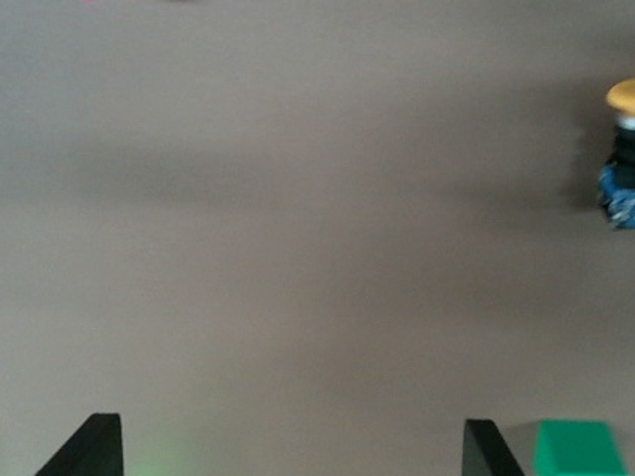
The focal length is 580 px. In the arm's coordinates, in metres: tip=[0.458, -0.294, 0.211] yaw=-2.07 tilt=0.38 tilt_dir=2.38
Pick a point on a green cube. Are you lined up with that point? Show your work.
Green cube: at (580, 463)
Where the gripper would land: (346, 175)
Error right in the image ≈ 0.166 m
Error up in the image ≈ -0.202 m
Image right, in the arm's axes = (cos(yaw), sin(yaw)) = (cos(-2.07), sin(-2.07)) = (-0.479, -0.878)
Image up, in the arm's axes = (-sin(yaw), cos(yaw)) = (0.878, -0.479)
Move = error right × image right + error up × image up = 0.166 × (-0.479, -0.878) + (-0.202) × (0.878, -0.479) = (-0.257, -0.049) m
New position = tip + move = (0.458, -0.294) + (-0.257, -0.049) = (0.201, -0.343) m
Length of the move = √((-0.257)² + (-0.049)²) = 0.262 m
Lined up (within 0.02 m)? 0.262 ≥ 0.02, so no
